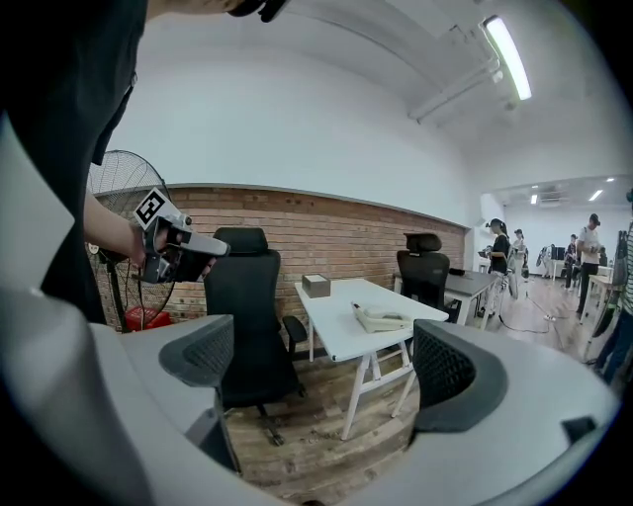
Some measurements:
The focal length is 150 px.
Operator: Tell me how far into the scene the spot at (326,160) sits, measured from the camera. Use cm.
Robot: 108.1 centimetres.
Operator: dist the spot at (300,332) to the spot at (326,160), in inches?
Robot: 46.8 inches.
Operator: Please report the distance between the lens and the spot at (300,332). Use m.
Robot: 0.663 metres.
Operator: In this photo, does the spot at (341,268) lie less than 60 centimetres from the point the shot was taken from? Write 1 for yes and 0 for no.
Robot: 0
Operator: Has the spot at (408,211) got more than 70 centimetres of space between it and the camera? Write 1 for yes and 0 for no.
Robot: 1
